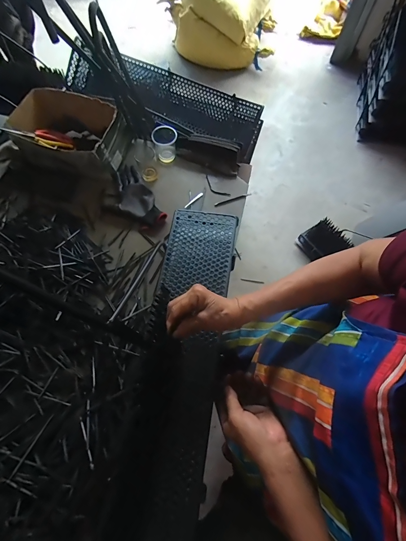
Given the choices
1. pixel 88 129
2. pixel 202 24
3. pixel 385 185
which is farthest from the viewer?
pixel 202 24

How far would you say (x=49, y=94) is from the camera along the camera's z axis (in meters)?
0.723

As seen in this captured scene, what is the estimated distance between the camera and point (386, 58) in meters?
1.354

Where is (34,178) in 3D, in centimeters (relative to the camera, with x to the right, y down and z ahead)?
(-51.2, -28.0, 78.5)

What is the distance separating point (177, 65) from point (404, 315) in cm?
225.0

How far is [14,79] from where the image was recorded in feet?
3.530

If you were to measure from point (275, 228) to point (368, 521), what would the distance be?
3.966 ft

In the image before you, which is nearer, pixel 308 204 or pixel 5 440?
pixel 5 440

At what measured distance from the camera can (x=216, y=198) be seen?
2.354ft

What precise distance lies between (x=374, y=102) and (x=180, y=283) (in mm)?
1577

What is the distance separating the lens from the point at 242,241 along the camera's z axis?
49.78 inches

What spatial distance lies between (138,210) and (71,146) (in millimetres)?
321

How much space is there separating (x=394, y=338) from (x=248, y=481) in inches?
15.45

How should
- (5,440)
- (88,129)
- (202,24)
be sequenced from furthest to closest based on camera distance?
(202,24)
(88,129)
(5,440)

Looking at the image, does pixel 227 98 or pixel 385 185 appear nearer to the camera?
pixel 227 98

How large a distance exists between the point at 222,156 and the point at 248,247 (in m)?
0.576

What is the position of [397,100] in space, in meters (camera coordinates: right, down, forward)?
(0.950, -0.830, 1.262)

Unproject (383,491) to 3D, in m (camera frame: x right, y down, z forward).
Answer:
(0.135, 0.165, 0.193)

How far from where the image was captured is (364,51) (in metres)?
1.695

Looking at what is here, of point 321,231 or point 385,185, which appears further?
point 385,185

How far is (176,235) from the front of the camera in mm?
585

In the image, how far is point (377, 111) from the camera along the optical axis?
4.413ft

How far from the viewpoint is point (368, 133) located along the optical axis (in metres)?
1.446
